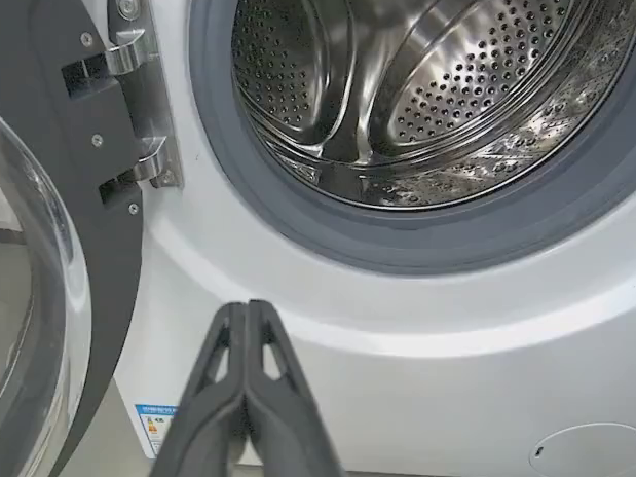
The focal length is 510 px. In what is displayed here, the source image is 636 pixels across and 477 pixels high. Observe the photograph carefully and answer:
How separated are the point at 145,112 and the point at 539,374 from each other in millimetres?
411

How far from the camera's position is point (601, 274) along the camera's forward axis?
0.441 m

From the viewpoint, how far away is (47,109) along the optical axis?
0.266 meters

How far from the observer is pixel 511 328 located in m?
0.469

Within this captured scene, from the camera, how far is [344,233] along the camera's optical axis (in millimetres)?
438

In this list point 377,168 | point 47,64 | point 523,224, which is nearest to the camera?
point 47,64

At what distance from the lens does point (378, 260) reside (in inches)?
17.36

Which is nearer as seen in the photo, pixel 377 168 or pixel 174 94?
pixel 174 94

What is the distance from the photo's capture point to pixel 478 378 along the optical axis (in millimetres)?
489

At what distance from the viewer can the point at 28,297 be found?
0.275 meters

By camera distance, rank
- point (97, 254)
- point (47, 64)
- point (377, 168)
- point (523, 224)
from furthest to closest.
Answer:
point (377, 168), point (523, 224), point (97, 254), point (47, 64)

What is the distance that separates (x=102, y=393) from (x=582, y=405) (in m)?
0.443

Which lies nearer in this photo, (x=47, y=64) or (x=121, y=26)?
(x=47, y=64)

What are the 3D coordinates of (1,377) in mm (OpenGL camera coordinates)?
(-197, -86, -280)

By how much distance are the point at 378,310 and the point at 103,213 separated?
260 mm

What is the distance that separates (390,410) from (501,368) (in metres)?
0.116

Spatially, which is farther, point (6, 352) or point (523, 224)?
point (523, 224)

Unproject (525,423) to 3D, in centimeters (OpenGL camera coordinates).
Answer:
(20.4, -18.6, -52.6)

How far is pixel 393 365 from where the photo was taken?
1.578 ft

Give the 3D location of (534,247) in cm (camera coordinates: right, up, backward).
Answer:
(16.8, -0.8, -42.8)

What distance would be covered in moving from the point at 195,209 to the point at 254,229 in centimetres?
5.2

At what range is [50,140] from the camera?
10.65 inches

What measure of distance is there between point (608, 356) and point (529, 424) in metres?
0.110
